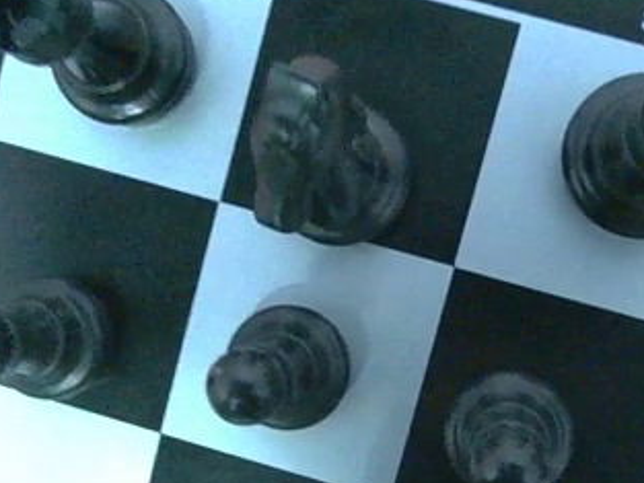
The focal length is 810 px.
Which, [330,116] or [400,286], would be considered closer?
[330,116]

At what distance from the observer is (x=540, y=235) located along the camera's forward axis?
0.326 ft

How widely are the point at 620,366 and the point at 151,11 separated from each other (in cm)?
7.2

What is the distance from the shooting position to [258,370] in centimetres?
8.4

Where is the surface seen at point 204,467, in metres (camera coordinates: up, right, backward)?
(-0.030, -0.015, -0.108)

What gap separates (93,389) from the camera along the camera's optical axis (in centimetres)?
11.2

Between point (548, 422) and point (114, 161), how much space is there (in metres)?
0.065

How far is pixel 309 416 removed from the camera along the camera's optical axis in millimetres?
100

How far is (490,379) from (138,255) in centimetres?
4.9

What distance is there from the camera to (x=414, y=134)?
10.3cm

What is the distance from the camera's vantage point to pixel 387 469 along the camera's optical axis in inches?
4.04

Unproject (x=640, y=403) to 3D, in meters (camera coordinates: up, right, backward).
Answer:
(-0.020, 0.040, -0.096)

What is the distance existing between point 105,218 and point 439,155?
1.76 inches

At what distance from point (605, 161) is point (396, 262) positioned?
2.9cm

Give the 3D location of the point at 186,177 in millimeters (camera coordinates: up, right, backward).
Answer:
(8, -17, -110)

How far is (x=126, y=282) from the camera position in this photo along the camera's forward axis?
111 millimetres

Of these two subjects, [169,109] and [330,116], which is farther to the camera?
[169,109]

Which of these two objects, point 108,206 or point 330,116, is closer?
point 330,116

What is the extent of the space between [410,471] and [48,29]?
6.5 cm

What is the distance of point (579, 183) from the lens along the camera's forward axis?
0.309 feet

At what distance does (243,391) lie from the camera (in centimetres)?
8.4
